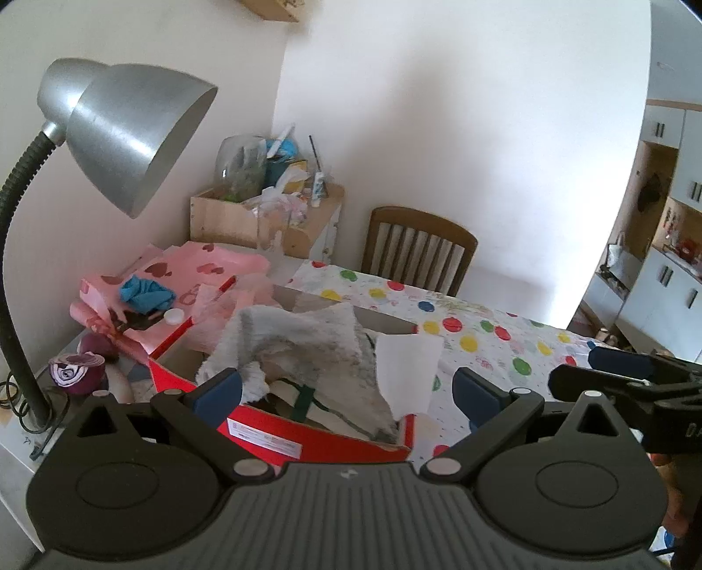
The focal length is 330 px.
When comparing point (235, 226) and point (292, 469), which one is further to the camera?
point (235, 226)

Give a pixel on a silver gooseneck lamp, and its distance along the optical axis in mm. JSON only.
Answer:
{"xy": [131, 131], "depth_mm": 168}

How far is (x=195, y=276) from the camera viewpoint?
0.600 m

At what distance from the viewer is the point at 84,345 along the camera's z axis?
0.334 meters

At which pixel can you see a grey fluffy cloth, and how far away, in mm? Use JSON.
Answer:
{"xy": [303, 346], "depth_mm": 326}

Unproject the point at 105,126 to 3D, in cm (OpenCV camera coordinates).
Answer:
(-17.3, -11.7, 16.4)

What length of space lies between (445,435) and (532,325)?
1.502 ft

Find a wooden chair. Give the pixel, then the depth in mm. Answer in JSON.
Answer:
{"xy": [420, 250], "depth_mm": 1334}

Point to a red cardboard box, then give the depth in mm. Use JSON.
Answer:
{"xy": [263, 433], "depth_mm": 290}

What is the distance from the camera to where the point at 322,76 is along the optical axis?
1075 mm

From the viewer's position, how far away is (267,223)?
69.3cm

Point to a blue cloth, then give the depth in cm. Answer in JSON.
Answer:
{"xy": [145, 293], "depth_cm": 47.7}

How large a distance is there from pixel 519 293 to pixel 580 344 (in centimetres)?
77.0

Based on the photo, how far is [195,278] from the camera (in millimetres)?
593

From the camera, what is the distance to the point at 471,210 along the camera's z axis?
1.263m

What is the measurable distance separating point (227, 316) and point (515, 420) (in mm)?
344

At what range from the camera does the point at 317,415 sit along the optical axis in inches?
12.51

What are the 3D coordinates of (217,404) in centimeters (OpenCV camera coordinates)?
(-4.7, 4.1, 10.6)

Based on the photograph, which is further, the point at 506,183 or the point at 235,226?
the point at 506,183

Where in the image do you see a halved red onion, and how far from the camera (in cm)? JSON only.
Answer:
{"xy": [76, 373], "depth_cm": 26.2}

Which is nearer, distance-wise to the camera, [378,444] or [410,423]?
[378,444]

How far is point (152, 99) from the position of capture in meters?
0.170

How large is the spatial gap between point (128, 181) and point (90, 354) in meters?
0.260
